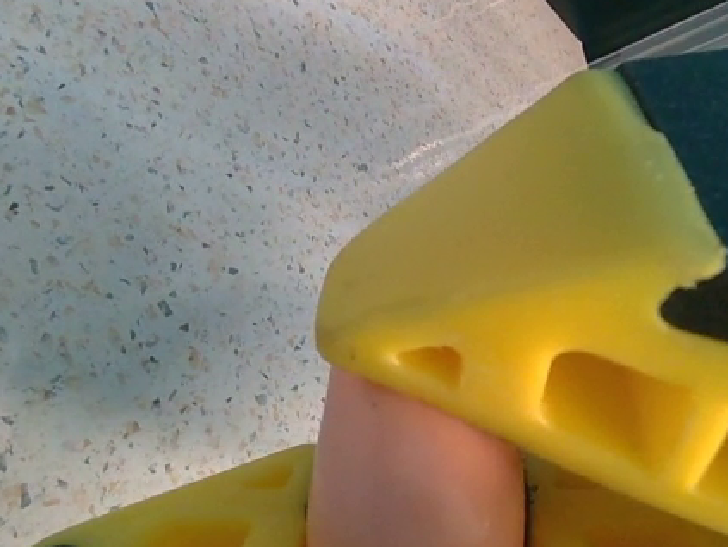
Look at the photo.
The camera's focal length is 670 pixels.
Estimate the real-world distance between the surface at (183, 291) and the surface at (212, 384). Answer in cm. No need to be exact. 3 cm
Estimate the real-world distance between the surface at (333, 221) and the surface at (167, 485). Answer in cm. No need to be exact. 11 cm
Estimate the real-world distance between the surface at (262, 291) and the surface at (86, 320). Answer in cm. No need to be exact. 6 cm
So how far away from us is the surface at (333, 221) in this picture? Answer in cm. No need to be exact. 25 cm
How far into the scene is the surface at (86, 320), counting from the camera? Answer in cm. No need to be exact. 17 cm
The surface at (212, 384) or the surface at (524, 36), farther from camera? the surface at (524, 36)
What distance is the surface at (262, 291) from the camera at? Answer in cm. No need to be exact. 21 cm
